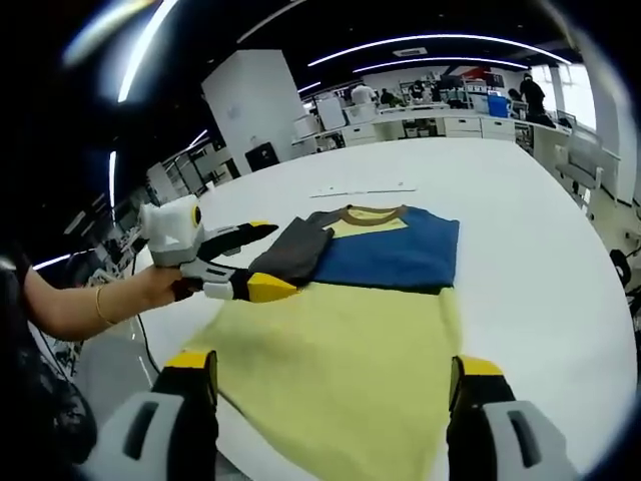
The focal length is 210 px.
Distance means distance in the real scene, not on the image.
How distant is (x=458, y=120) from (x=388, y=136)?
1020 millimetres

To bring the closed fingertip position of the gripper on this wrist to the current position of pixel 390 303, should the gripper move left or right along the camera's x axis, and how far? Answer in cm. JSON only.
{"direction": "right", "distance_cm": 6.1}

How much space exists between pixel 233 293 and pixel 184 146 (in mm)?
6596

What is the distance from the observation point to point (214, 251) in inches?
10.44

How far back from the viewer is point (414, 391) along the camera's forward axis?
15.6cm

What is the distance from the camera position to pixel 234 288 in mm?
194

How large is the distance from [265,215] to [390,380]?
548mm

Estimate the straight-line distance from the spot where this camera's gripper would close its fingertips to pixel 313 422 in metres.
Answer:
0.11

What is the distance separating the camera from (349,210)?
0.44 meters

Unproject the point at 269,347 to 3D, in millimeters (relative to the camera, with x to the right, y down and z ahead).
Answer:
(-76, 113, 244)

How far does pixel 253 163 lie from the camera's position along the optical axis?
8.245 ft

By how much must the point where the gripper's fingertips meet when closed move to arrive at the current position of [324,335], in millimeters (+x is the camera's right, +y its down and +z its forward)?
(-18, 36, 110)

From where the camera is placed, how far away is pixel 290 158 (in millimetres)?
2690

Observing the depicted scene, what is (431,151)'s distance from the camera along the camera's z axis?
62.7cm

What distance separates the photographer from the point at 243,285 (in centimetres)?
19.5

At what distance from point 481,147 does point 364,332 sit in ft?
2.66

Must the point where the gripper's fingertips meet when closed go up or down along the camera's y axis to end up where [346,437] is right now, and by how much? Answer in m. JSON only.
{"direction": "down", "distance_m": 0.105}

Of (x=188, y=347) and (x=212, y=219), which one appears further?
(x=212, y=219)

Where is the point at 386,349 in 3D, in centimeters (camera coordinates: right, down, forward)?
(5.8, 9.5, 20.0)

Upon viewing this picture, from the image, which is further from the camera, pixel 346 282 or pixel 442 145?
pixel 442 145

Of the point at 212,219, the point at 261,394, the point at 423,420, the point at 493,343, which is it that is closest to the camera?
the point at 423,420

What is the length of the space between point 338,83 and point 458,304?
269.23 inches

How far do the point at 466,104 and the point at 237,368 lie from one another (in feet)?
19.35

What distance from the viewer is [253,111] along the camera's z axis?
231.2cm

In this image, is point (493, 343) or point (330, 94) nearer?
point (493, 343)

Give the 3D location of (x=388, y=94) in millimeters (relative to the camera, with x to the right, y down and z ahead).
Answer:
(1631, -4583, 4462)

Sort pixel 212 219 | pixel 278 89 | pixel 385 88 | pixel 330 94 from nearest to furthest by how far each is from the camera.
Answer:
pixel 212 219 < pixel 330 94 < pixel 278 89 < pixel 385 88
